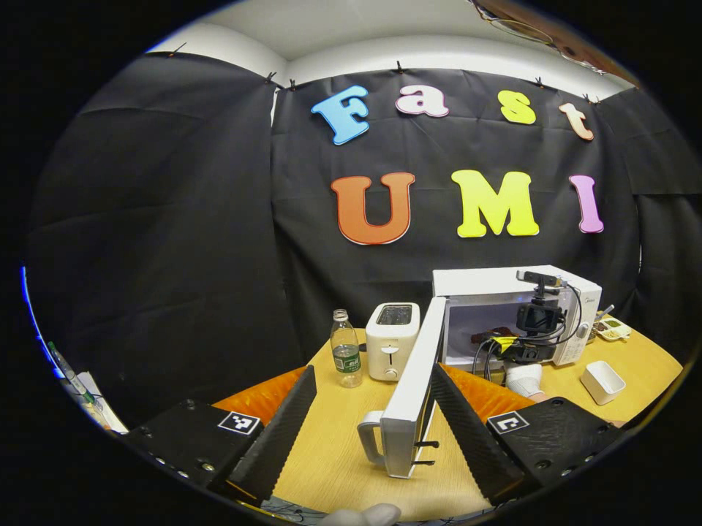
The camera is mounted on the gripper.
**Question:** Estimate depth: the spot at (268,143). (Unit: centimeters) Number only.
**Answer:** 77.5

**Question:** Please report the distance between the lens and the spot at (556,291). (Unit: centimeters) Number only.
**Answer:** 33.7

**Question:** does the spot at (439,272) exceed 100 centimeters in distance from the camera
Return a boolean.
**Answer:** false

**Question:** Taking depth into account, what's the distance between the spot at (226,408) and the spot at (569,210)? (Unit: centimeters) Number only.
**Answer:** 111.8

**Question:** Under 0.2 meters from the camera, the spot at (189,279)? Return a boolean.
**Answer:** false

